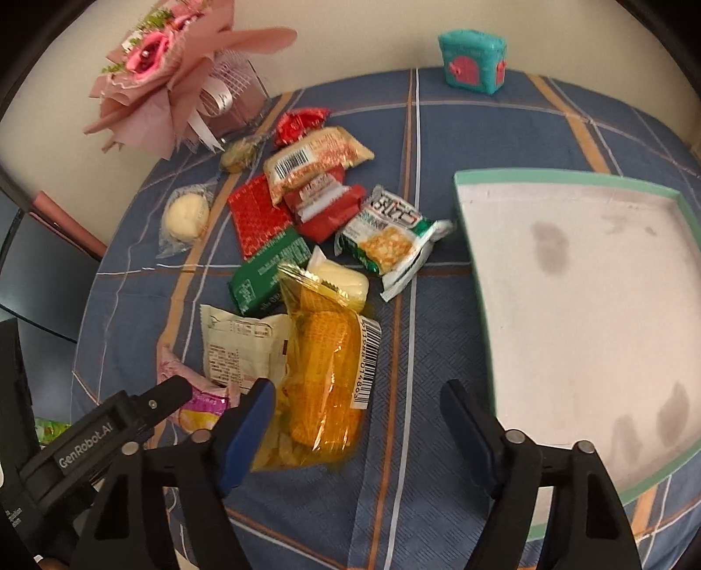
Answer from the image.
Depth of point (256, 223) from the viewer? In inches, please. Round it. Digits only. 9
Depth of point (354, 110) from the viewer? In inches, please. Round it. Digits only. 11
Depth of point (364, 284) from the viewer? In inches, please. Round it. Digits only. 7
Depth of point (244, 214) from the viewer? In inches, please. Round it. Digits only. 10
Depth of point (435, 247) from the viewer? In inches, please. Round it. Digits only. 7
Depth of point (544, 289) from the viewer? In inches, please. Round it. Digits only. 6
